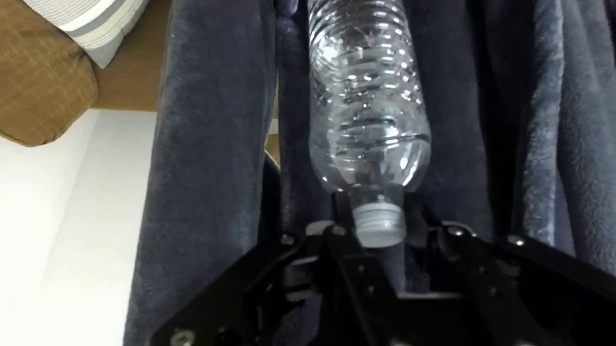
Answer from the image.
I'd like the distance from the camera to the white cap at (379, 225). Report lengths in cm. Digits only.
15.3
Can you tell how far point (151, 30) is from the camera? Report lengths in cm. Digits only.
105.1
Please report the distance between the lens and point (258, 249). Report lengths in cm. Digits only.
11.3
